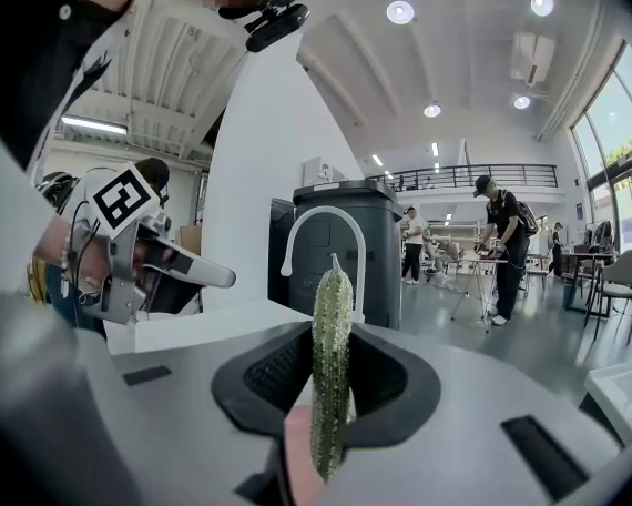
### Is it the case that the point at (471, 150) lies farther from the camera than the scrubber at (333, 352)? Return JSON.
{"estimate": true}

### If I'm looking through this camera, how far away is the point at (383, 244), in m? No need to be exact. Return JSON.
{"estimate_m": 0.7}

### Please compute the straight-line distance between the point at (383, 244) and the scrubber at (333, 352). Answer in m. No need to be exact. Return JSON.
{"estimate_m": 0.7}

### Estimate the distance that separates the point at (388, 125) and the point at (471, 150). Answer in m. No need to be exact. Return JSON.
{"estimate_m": 2.8}

